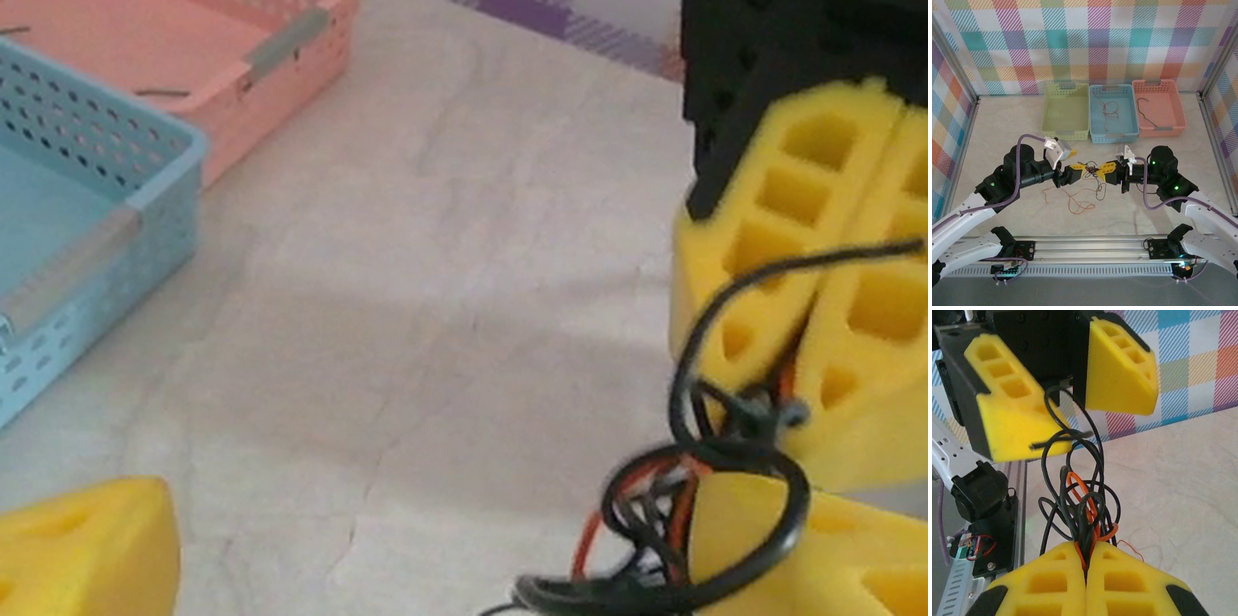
Left/right offset of the blue basket located at (74, 263) with respect to the end effector? Roughly is fine. Answer: left 16 centimetres
What's the approach distance from the fingertips to the blue basket located at (74, 263)? Roughly is fine. Answer: 27 centimetres
